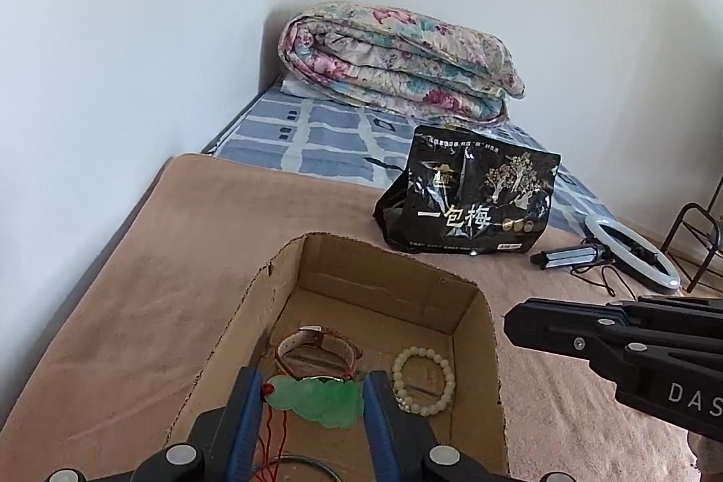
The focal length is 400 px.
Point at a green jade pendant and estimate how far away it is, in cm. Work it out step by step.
Position in the image: (318, 400)
Edge pixels: (312, 422), (316, 378)
Apparent size = √((316 − 312)² + (422 − 378)²) = 44 px
Real size ≈ 1.4 cm
Depth = focal length × real size ÷ apparent size = 400 × 1.4 ÷ 44 = 12.7 cm
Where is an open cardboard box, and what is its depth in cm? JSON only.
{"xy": [238, 319], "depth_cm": 24.8}
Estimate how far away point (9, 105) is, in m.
0.187
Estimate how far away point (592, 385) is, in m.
0.321
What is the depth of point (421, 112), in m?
1.060
